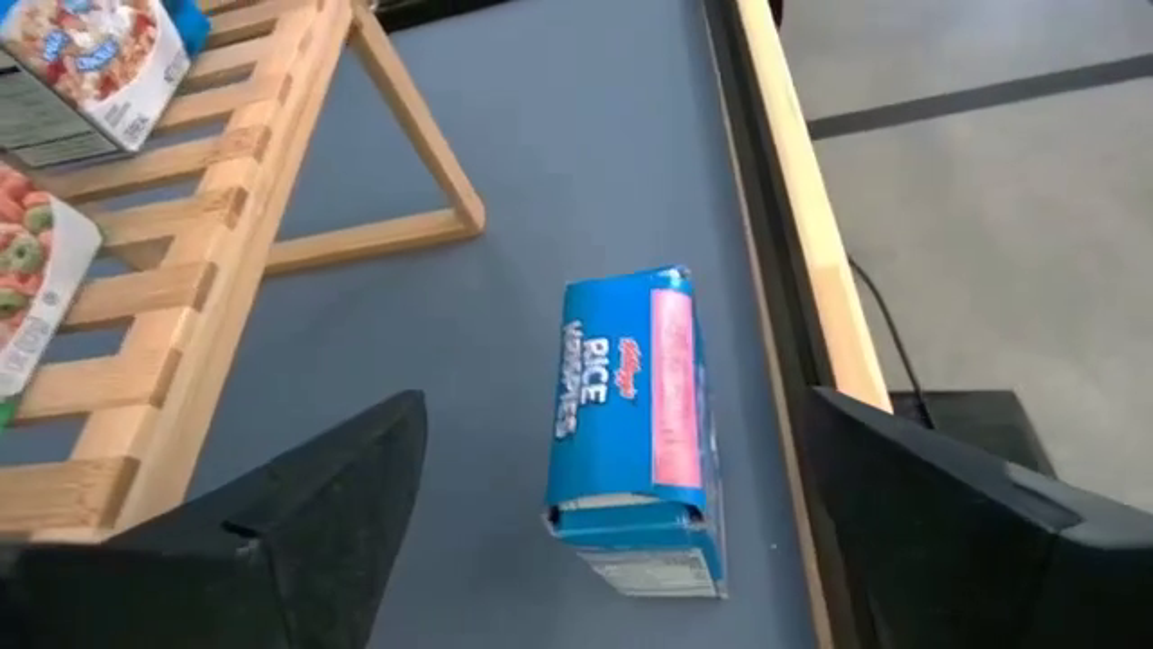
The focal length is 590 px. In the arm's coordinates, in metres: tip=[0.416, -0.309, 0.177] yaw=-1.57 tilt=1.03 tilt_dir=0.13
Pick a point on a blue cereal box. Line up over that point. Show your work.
Blue cereal box: pixel (635, 471)
Spot straight below the gripper: (648, 487)
Gap right in the image ≈ -0.002 m
Gap up in the image ≈ 0.004 m
Image right, in the arm's axes = (cos(yaw), sin(yaw)) = (cos(-1.57), sin(-1.57)) = (0.001, -1.000)
Image up, in the arm's axes = (-sin(yaw), cos(yaw)) = (1.000, 0.001)
Move = gap right × image right + gap up × image up = -0.002 × (0.001, -1.000) + 0.004 × (1.000, 0.001) = (0.004, 0.002) m
Target = tip + move = (0.416, -0.309) + (0.004, 0.002) = (0.420, -0.307) m
Length of the move = √(0.004² + 0.002²) = 0.004 m
Lined up before moving (within 0.02 m)? 0.004 < 0.02, so yes
